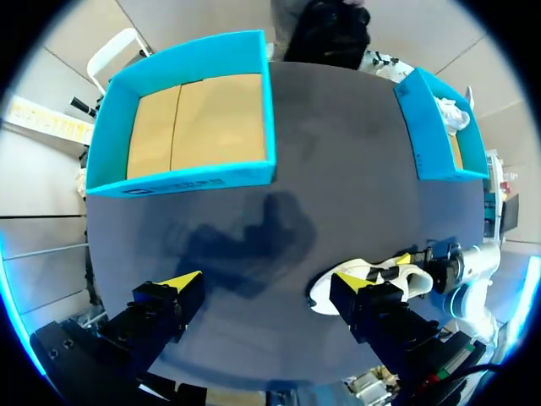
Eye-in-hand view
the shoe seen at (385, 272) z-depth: 29 cm
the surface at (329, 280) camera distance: 31 cm
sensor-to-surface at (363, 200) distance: 36 cm
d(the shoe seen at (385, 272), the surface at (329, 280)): 12 cm
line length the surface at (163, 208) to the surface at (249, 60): 39 cm
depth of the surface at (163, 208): 35 cm
